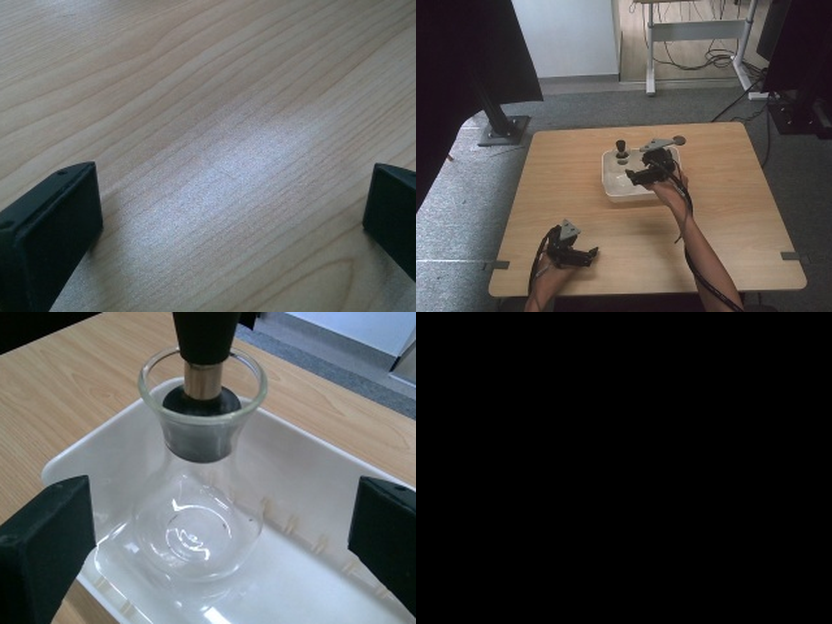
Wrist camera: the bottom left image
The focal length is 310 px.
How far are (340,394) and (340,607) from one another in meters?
0.25

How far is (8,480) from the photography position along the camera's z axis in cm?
26.5

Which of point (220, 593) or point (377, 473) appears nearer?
point (377, 473)

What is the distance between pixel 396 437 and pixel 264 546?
7.78 inches

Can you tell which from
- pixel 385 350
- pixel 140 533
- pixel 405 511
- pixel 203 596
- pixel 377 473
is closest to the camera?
pixel 405 511

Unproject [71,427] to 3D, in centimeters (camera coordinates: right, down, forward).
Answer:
(-14.1, -4.2, 31.1)

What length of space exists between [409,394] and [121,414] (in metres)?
1.59

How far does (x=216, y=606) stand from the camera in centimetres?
20.8

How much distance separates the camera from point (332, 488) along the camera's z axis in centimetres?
20.0

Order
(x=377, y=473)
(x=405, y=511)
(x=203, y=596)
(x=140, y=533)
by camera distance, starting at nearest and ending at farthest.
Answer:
(x=405, y=511) < (x=377, y=473) < (x=203, y=596) < (x=140, y=533)

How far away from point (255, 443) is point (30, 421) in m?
0.24

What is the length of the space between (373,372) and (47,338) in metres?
1.50

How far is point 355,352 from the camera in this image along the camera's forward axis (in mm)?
1546

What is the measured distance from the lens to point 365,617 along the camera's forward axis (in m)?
0.21

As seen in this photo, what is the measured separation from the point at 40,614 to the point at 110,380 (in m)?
0.34

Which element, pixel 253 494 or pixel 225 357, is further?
pixel 253 494

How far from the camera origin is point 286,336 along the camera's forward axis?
66.30 inches

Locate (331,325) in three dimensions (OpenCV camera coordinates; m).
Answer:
(0.599, -0.696, 1.557)

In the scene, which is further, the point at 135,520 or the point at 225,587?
the point at 135,520

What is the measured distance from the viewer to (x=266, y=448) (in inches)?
8.49

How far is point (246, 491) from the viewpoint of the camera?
252 millimetres

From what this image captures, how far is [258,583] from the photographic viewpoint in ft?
0.72

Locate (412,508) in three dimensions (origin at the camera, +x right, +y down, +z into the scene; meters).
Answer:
(0.049, 0.010, 0.076)
